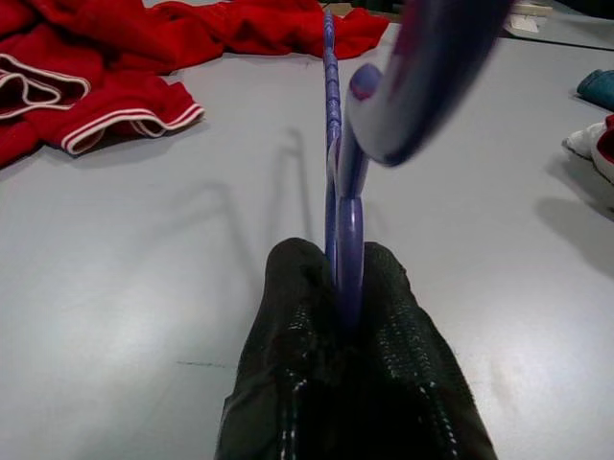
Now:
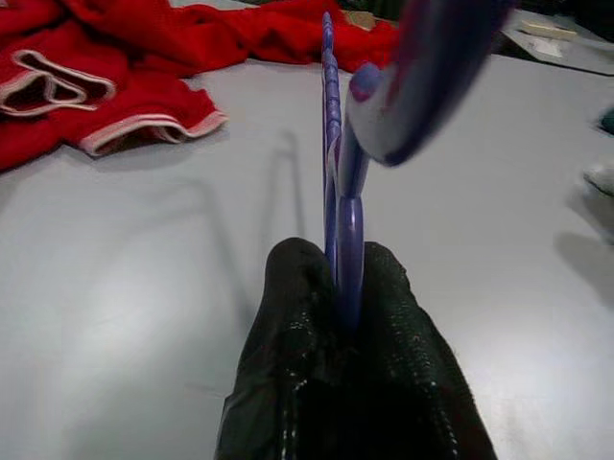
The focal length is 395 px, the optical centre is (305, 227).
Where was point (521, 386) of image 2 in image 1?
[507, 343]
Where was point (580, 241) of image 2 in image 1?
[562, 205]
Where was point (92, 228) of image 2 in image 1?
[75, 223]
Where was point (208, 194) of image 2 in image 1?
[190, 183]
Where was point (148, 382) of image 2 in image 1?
[138, 364]
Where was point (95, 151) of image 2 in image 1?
[74, 149]
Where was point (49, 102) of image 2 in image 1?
[25, 104]
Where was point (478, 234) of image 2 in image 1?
[460, 204]
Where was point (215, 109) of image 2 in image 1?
[193, 102]
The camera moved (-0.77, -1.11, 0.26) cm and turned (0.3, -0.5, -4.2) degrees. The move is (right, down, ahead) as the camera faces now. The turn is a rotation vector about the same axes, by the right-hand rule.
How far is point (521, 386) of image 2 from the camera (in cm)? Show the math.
In image 1: (507, 343)
Lens distortion: small
With the camera's turn undone = (507, 343) rotated by (-0.3, 0.5, 4.2) degrees = (503, 360)
Parallax in y = 360 - 386 = -26 px
Pixels from centre = 360 - 227 = 133 px
Depth = (focal length · move down - pixels from centre · move ahead) / parallax = (395 · (-1.11) - 133 · 0.26) / (-26) = (-438.45 - 34.58) / (-26) = -473.03 / (-26) = 18.2 cm
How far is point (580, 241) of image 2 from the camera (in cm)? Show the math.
In image 1: (562, 205)
Lens distortion: small
With the camera's turn undone = (562, 205) rotated by (-0.3, 0.5, 4.2) degrees = (568, 226)
Parallax in y = 226 - 241 = -15 px
Pixels from centre = 226 - 227 = -1 px
Depth = (focal length · move down - pixels from centre · move ahead) / parallax = (395 · (-1.11) - (-1) · 0.26) / (-15) = (-438.45 - (-0.26)) / (-15) = -438.19 / (-15) = 29.2 cm
